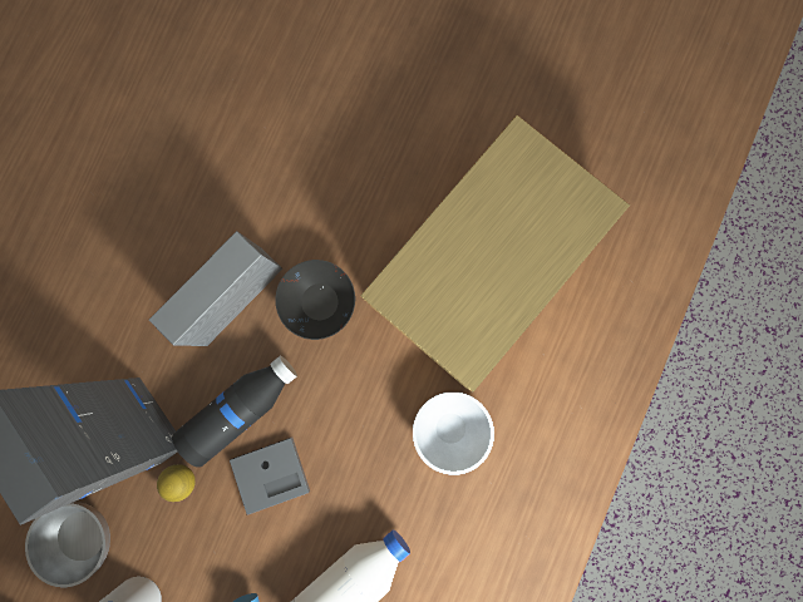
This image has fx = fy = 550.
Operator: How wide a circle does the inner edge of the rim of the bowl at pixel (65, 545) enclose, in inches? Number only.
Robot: 3
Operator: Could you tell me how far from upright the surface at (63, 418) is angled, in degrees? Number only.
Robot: 0
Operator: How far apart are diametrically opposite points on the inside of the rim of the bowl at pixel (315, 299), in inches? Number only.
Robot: 3
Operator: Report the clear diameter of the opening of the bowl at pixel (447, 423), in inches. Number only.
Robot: 3
